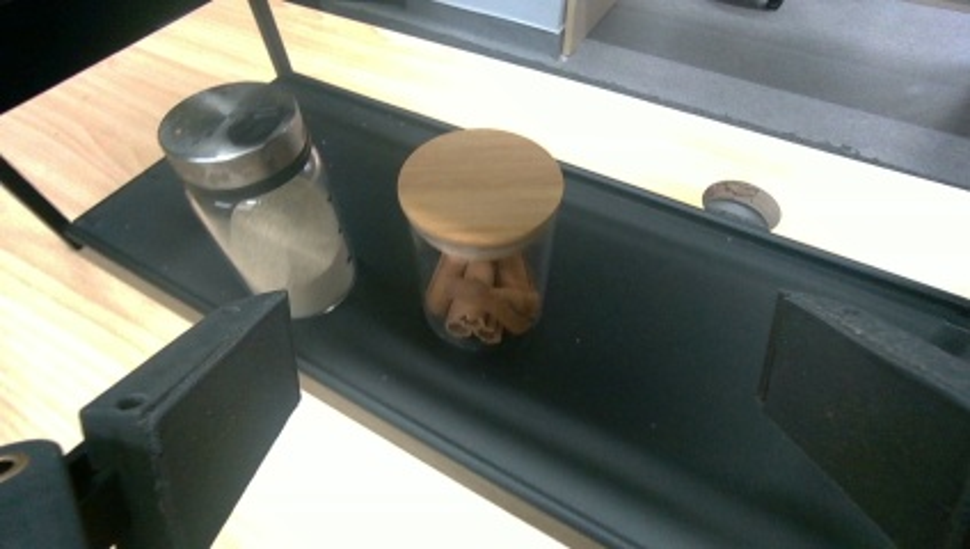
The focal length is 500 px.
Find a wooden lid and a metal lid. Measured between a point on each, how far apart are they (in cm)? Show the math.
Wooden lid: pixel (481, 234), depth ≈ 18.0 cm
Metal lid: pixel (232, 133), depth ≈ 18.4 cm
Gap across the image ≈ 10.0 cm
Depth gap = 18.4 - 18.0 = 0.4 cm
Total distance = √(gap across the image² + depth gap²) = √(10.0² + 0.4²) = 10.0 cm
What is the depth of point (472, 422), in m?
0.225
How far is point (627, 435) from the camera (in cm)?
22.1
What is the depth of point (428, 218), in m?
0.185
